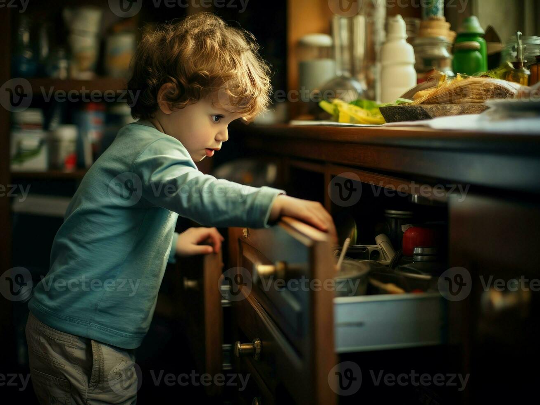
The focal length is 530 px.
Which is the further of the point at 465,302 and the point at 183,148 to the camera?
the point at 183,148

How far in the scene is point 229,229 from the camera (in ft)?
3.54

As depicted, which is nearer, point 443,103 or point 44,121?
point 443,103

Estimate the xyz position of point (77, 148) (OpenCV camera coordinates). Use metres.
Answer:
(-0.68, -0.19, 1.88)

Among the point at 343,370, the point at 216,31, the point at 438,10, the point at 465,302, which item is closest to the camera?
the point at 465,302

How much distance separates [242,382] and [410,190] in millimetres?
519

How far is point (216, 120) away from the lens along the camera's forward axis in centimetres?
105

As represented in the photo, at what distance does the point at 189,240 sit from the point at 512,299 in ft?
2.24

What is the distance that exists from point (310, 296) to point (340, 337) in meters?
0.09

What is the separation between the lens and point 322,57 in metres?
1.76

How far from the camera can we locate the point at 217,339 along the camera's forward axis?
0.95 m

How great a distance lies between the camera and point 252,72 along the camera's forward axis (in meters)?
1.09

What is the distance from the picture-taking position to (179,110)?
1.03 metres

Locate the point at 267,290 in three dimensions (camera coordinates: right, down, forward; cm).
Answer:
(0, 13, 78)

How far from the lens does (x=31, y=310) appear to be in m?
1.05

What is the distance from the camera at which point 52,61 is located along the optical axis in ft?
5.97

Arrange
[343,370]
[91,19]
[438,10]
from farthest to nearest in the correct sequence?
[91,19] → [438,10] → [343,370]

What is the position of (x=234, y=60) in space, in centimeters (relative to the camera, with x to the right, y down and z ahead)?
(-7, -28, 105)

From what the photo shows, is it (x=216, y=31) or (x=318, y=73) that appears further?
(x=318, y=73)

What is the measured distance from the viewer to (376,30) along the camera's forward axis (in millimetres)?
1720

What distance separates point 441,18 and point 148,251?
3.23ft

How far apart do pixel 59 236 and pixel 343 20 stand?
1.17m

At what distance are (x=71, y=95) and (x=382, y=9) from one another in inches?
42.5
